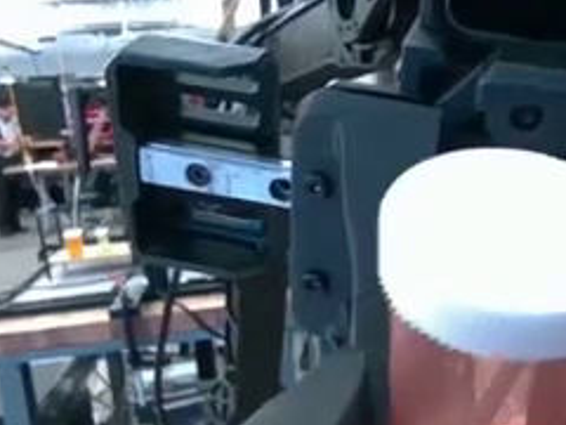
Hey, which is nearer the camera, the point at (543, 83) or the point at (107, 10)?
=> The point at (543, 83)
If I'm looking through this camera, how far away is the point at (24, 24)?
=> Approximately 5.0 metres
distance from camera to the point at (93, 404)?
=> Approximately 2.6 metres
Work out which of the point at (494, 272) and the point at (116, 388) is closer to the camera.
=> The point at (494, 272)
